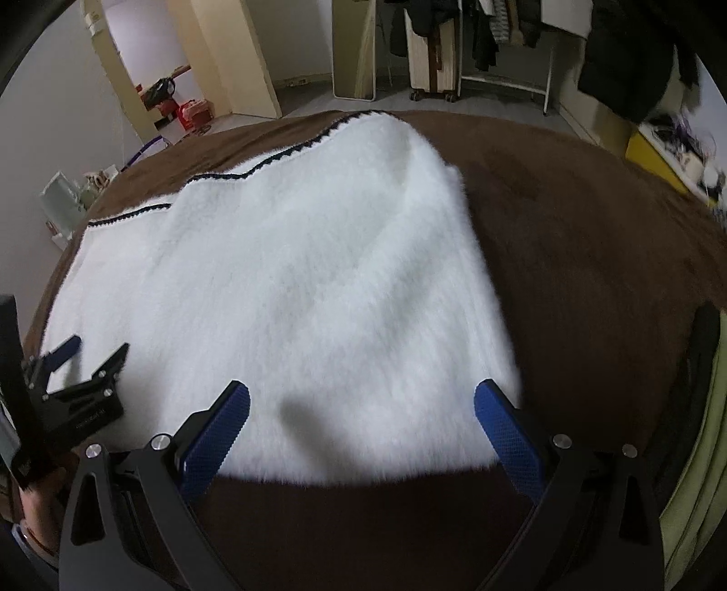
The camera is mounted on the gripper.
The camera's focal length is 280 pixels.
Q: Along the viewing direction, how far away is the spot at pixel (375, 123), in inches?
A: Close to 8.5 inches.
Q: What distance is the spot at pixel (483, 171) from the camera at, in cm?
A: Estimated at 21.5 centimetres.
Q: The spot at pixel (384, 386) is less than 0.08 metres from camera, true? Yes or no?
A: No
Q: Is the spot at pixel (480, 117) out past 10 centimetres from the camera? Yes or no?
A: Yes
